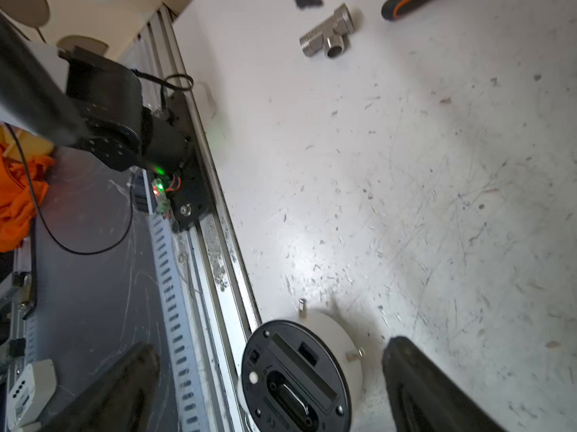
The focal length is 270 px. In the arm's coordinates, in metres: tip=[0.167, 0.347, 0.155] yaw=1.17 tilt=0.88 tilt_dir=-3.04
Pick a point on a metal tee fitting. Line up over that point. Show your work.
Metal tee fitting: at (324, 38)
Spot straight below the gripper: (357, 318)
Offset right in the picture ≈ -0.006 m
Offset up in the picture ≈ 0.248 m
Picture right, in the arm's axes = (cos(yaw), sin(yaw)) = (cos(1.17), sin(1.17)) = (0.390, 0.921)
Picture up, in the arm's axes = (-sin(yaw), cos(yaw)) = (-0.921, 0.390)
Move = offset right × picture right + offset up × picture up = -0.006 × (0.390, 0.921) + 0.248 × (-0.921, 0.390) = (-0.231, 0.091) m
New position = tip + move = (0.167, 0.347) + (-0.231, 0.091) = (-0.064, 0.438) m
Length of the move = √((-0.231)² + 0.091²) = 0.248 m
Lined up already (within 0.02 m)? 0.248 ≥ 0.02, so no
